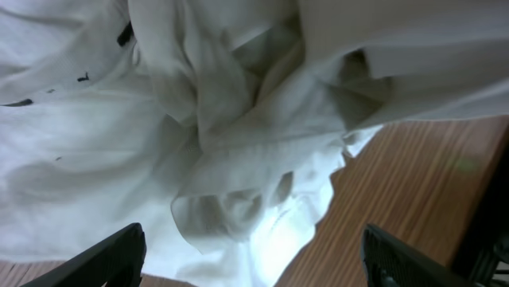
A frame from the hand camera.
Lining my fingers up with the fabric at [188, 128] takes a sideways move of 3.8cm left.
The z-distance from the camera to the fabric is 14.8cm.
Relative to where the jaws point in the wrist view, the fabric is 1.5cm up.
